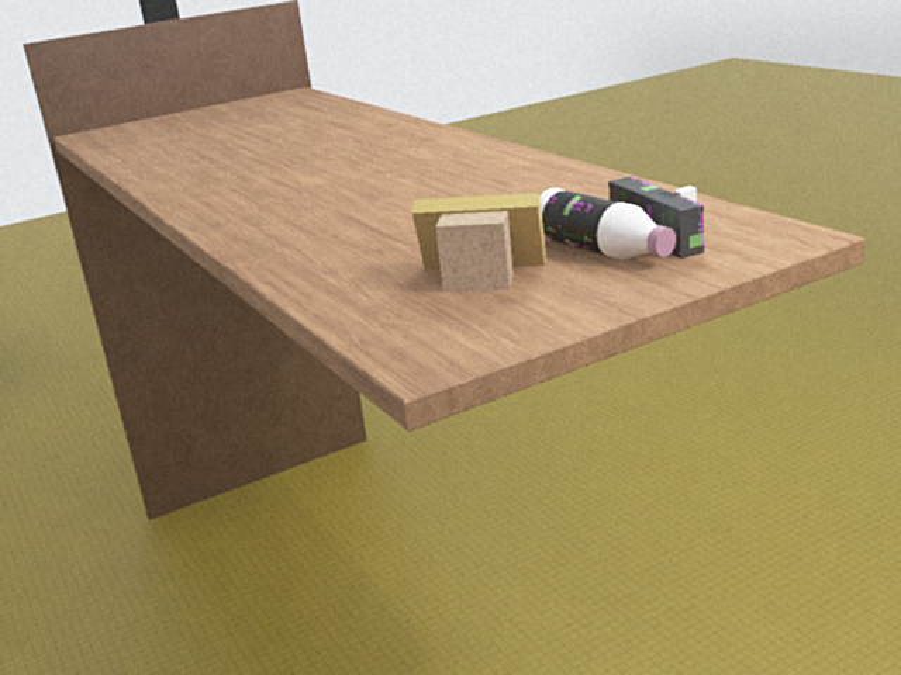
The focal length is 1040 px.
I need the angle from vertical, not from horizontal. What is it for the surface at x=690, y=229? 0°
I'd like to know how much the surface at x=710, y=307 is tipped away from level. 90°
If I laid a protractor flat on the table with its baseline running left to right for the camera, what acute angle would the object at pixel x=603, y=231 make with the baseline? 52°
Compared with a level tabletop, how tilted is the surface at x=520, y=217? 70°
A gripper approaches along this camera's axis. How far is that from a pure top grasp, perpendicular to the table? 66°
